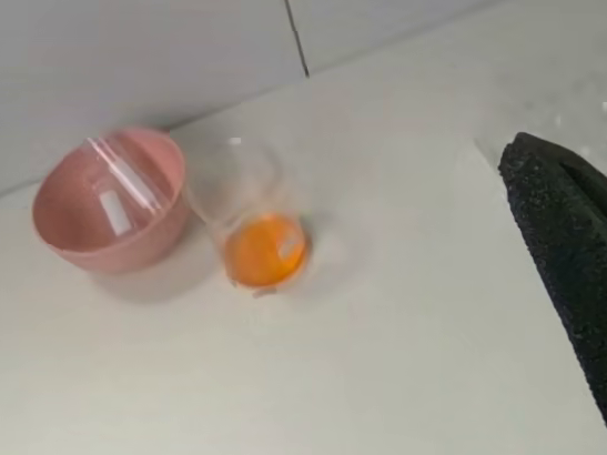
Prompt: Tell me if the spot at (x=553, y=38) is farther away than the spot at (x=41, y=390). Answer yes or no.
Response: yes

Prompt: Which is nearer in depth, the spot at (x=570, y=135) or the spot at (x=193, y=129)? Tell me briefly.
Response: The spot at (x=570, y=135), I think.

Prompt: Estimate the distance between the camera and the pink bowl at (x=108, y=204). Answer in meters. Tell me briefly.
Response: The camera is 0.678 metres from the pink bowl at (x=108, y=204).

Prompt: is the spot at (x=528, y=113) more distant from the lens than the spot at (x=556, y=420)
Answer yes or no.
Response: yes

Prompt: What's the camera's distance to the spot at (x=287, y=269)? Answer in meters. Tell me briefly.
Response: About 0.613 metres.

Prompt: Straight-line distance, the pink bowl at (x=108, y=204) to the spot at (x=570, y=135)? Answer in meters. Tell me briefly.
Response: About 0.411 metres.

